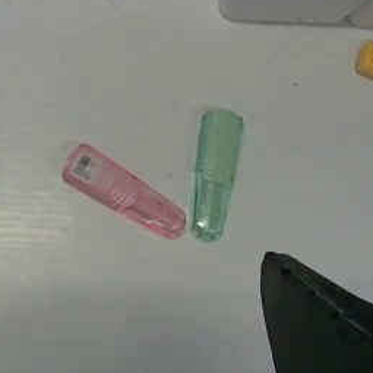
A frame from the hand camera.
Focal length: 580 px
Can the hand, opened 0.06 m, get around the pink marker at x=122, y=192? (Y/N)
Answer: Y
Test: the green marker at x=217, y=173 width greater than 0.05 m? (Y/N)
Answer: N
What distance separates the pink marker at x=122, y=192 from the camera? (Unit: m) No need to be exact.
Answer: approximately 0.36 m
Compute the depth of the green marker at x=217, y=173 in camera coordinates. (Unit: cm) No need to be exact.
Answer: approximately 37 cm
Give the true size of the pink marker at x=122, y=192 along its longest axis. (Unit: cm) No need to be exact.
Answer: approximately 9 cm
